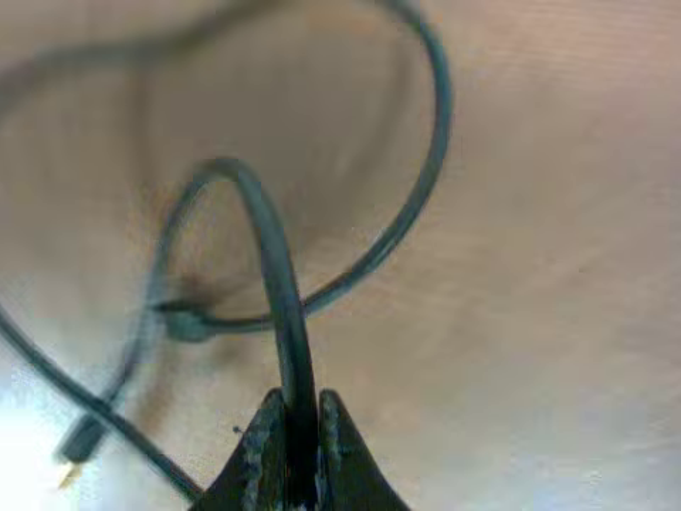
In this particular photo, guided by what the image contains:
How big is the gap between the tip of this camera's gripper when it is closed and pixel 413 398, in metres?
0.080

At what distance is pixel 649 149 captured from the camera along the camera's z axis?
0.159 metres

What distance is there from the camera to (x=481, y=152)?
0.552 ft

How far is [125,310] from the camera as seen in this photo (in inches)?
7.40

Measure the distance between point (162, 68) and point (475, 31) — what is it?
0.129 metres

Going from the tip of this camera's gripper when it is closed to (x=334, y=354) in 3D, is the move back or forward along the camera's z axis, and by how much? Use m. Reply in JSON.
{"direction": "forward", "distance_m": 0.077}

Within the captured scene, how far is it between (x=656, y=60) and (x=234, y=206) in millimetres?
156

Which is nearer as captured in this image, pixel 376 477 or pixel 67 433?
pixel 376 477

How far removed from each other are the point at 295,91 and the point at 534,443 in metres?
0.153

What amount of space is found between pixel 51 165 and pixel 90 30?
0.065m

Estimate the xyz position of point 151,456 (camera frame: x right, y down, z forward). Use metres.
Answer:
(-0.077, 0.081, 0.180)

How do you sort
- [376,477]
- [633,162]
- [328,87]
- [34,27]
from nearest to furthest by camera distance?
1. [376,477]
2. [633,162]
3. [328,87]
4. [34,27]

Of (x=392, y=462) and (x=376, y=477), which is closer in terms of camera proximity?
(x=376, y=477)

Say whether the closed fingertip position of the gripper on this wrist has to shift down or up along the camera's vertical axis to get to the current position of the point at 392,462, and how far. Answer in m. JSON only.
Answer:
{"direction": "down", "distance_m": 0.038}

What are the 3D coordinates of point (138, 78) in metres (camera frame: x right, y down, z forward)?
(-0.090, -0.078, 0.196)

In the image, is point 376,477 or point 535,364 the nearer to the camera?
point 376,477

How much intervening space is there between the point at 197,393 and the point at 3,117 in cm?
16.4

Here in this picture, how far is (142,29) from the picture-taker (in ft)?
0.650

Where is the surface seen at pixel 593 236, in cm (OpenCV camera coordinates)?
(8.4, -0.6, 16.0)

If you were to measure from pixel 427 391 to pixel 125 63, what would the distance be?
0.187m

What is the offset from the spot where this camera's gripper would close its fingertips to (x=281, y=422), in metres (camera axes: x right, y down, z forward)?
(-0.002, -0.007, -0.020)

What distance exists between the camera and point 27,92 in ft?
0.679

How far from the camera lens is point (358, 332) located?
0.170 m

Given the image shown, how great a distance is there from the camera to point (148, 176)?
191 millimetres

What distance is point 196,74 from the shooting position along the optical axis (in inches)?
7.53

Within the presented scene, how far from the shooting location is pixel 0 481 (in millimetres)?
192

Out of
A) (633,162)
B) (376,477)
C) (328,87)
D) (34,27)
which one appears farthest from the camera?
(34,27)
